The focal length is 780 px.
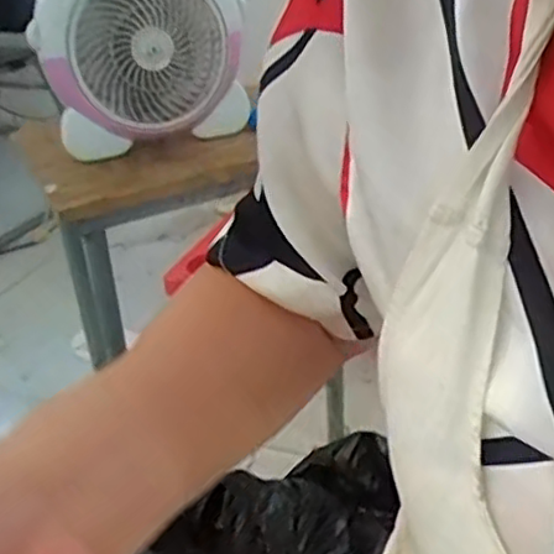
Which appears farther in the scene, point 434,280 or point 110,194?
point 110,194

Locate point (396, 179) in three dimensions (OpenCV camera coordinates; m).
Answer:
(0.040, -0.032, 0.256)

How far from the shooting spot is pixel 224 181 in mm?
947

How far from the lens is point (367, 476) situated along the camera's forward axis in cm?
100.4

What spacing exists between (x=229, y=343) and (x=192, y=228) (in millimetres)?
1558

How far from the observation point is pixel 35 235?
6.313 feet

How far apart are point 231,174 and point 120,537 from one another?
2.287 ft

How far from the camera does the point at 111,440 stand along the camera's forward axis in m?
0.30

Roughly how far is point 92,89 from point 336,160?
693mm

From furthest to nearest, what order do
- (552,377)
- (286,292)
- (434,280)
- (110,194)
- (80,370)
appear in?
(80,370) > (110,194) > (286,292) > (434,280) > (552,377)

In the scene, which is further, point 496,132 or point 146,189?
point 146,189

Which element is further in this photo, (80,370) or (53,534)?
(80,370)

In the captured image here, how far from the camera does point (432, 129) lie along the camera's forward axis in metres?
0.25

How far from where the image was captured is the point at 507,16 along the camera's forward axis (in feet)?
0.70

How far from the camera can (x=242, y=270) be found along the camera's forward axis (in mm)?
386

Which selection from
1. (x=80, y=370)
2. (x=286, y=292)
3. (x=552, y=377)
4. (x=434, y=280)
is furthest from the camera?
(x=80, y=370)

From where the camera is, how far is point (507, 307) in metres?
0.23

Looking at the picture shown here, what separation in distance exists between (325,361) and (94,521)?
0.555 ft

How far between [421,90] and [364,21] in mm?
30

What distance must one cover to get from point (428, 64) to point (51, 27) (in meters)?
0.74

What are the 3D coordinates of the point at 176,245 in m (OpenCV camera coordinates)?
(-0.242, -0.076, 1.869)

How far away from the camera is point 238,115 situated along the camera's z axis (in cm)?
101.5

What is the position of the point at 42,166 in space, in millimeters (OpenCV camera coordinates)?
(-277, -131, 916)
